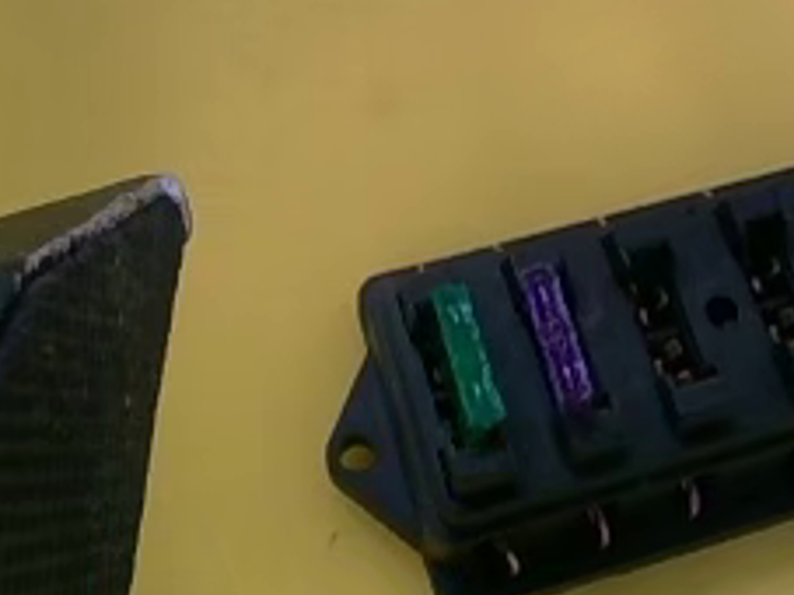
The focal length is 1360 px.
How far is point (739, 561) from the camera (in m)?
0.199
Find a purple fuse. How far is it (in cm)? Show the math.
Pixel: (540, 281)
Endpoints: (535, 268), (582, 414)
Size in the image = sqrt((582 - 535)^2 + (414 - 268)^2) = 153 px
True size: about 2.0 cm
Distance from the camera = focal length * true size / size in the image = 1360 * 2.0 / 153 = 17.8 cm
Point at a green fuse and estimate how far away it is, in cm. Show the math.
Pixel: (452, 302)
Endpoints: (453, 283), (486, 437)
Size in the image = sqrt((486 - 453)^2 + (437 - 283)^2) = 157 px
True size: about 2.0 cm
Distance from the camera = focal length * true size / size in the image = 1360 * 2.0 / 157 = 17.3 cm
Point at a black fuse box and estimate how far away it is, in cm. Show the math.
Pixel: (599, 397)
Endpoints: (632, 211), (733, 532)
Size in the image = sqrt((733 - 632)^2 + (532 - 211)^2) = 337 px
True size: about 4.7 cm
Distance from the camera = focal length * true size / size in the image = 1360 * 4.7 / 337 = 19.0 cm
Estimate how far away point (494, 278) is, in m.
0.191
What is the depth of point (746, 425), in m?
0.180
